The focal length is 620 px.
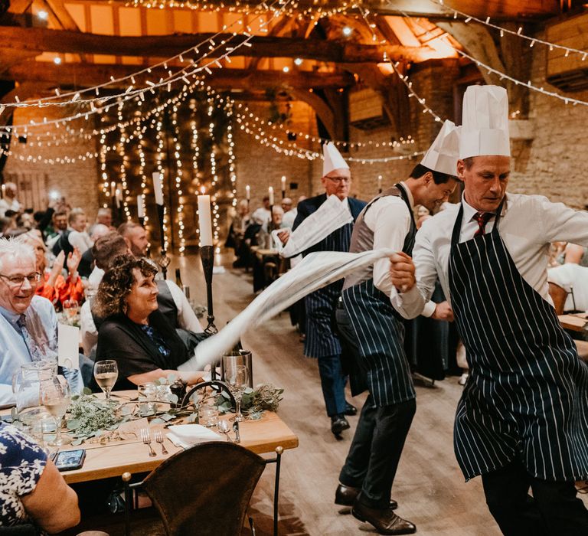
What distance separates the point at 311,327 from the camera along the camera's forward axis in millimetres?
4066

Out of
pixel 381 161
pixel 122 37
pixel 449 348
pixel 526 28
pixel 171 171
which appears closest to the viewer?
pixel 449 348

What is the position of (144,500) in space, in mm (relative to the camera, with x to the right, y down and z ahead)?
(-635, 985, 2637)

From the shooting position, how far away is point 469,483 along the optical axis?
3.24 m

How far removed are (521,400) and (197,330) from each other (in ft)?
7.07

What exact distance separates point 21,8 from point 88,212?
16.9 feet

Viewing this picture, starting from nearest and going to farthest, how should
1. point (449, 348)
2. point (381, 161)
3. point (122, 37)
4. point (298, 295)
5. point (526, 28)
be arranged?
point (298, 295) → point (449, 348) → point (526, 28) → point (122, 37) → point (381, 161)

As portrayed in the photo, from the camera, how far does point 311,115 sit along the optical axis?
635 inches

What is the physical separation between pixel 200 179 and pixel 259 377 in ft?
35.0

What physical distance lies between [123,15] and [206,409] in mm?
12659

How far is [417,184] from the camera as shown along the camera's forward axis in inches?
107

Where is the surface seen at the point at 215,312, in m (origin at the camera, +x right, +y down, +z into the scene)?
(-0.97, 0.55, 7.70)

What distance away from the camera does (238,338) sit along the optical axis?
1580mm

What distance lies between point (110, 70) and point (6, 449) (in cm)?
1157

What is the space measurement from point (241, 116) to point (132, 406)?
14016mm

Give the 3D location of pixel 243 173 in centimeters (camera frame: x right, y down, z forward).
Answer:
(-131, -244, 1603)

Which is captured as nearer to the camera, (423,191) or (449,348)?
(423,191)

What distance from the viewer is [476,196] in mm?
1881

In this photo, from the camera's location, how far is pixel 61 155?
14539mm

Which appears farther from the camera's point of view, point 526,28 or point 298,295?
point 526,28

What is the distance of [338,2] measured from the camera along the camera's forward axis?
24.7 feet

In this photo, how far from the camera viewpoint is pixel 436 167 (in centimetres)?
264

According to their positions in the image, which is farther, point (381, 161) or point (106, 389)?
point (381, 161)
